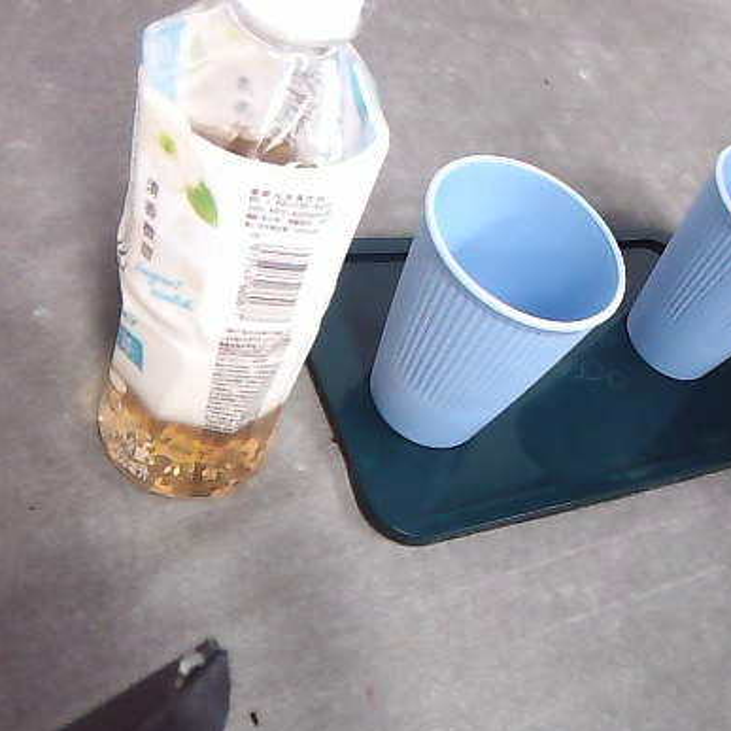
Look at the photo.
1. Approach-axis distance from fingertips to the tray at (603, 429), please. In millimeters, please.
About 311 mm, forward only.
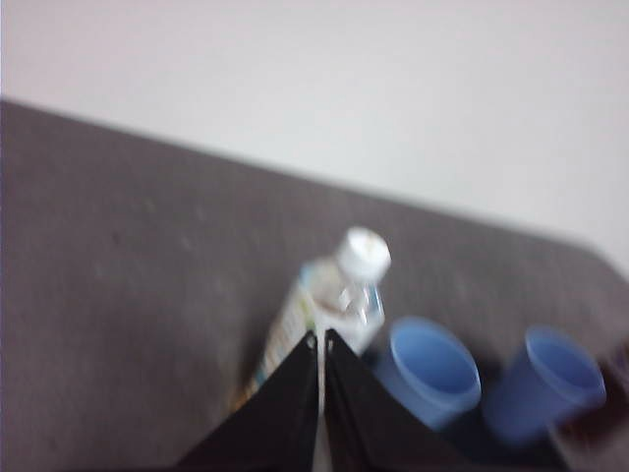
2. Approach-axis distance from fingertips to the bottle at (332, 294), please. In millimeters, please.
About 157 mm, forward only.
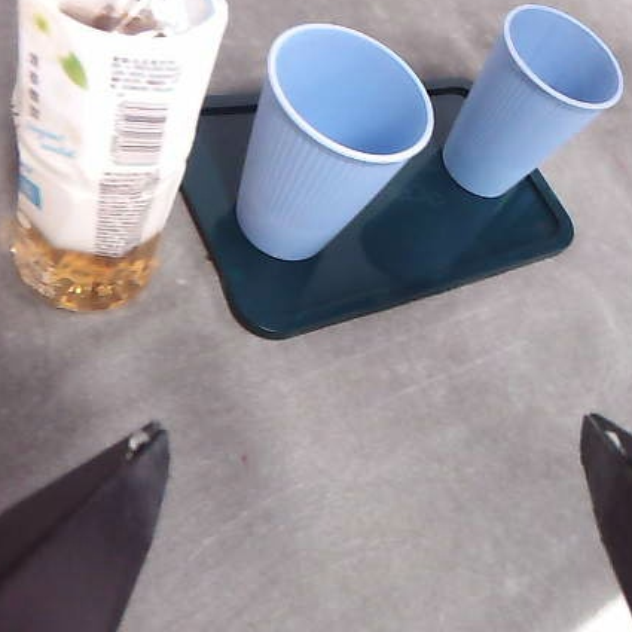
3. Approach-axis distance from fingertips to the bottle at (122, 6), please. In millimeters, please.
About 110 mm, forward only.
